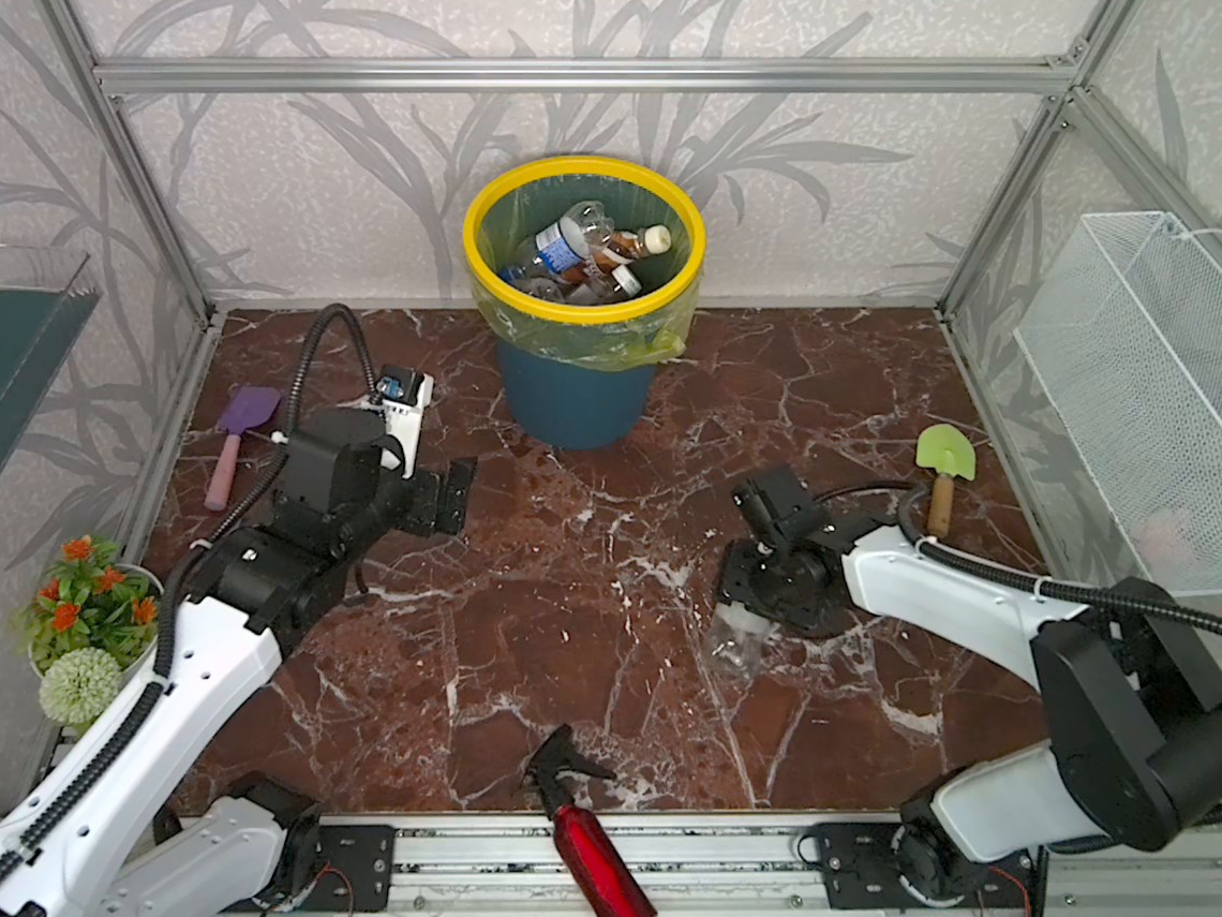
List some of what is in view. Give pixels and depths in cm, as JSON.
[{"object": "purple toy shovel", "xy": [244, 407], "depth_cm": 109.3}, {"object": "teal bin with yellow rim", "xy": [583, 295], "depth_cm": 99.8}, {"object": "aluminium base rail", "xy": [389, 869], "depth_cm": 74.7}, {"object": "yellow-green bin liner bag", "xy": [593, 287], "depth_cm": 99.2}, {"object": "red spray bottle", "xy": [556, 762], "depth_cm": 80.1}]
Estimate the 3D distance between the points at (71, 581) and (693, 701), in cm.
64.4
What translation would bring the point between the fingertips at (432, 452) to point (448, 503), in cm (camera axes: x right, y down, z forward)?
2.6, 3.7, -8.4
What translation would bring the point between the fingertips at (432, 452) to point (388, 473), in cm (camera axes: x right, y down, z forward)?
-2.1, 0.7, -11.2
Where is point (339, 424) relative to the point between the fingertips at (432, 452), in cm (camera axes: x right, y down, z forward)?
-4.1, -4.0, -19.9
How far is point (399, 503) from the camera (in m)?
0.663
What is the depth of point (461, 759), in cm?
81.9
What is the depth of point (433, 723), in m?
0.843
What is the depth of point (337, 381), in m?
1.150
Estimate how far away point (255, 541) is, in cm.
54.6
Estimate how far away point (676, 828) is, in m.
0.784
